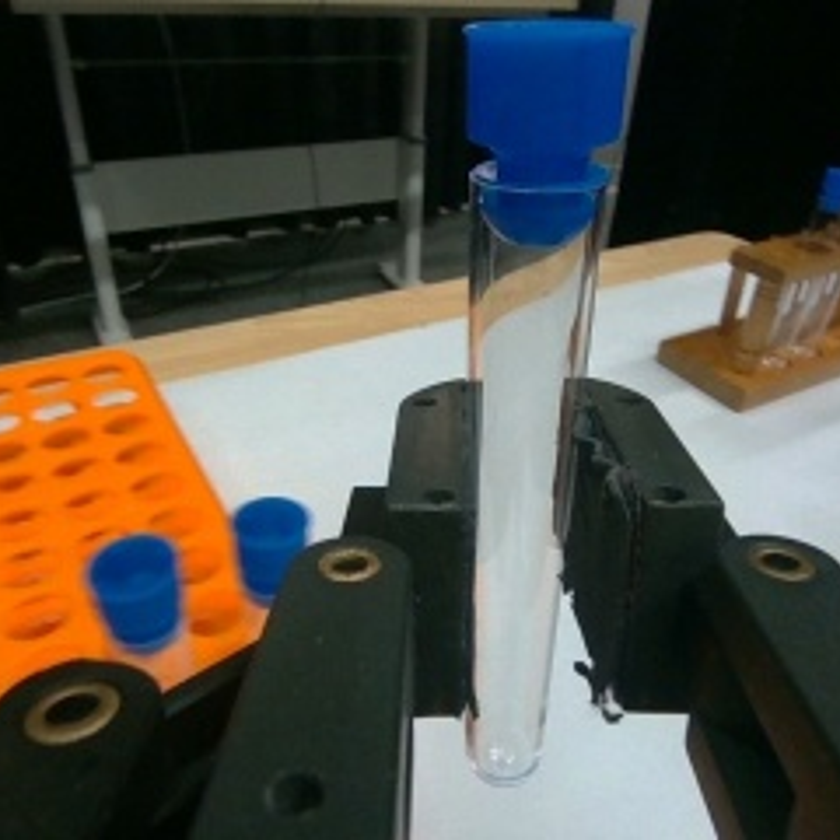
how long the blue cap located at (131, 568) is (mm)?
about 21 millimetres
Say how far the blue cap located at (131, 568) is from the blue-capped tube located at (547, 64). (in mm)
about 116 millimetres
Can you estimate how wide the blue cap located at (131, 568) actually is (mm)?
about 13 millimetres
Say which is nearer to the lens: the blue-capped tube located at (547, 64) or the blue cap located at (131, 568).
the blue-capped tube
